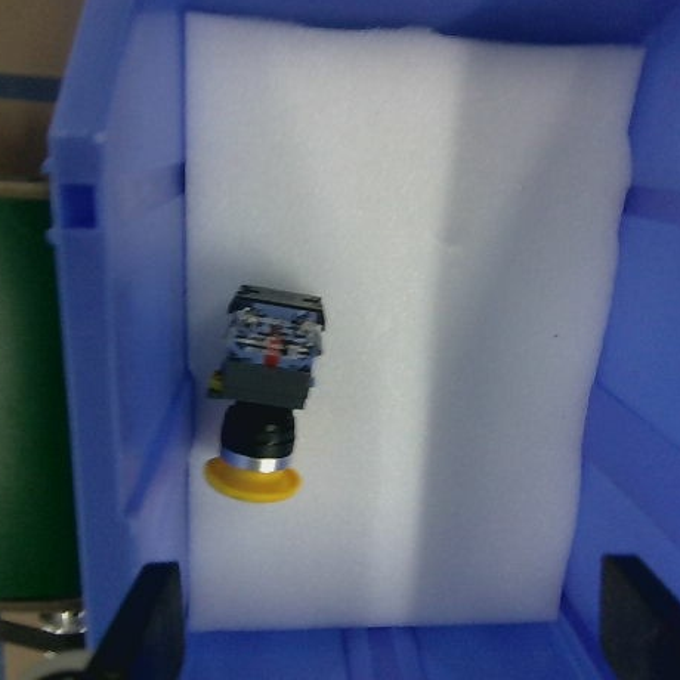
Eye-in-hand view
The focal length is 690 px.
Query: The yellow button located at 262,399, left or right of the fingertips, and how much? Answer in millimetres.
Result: Left: 39 mm
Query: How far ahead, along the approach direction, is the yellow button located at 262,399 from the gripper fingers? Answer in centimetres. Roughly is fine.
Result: Around 10 cm
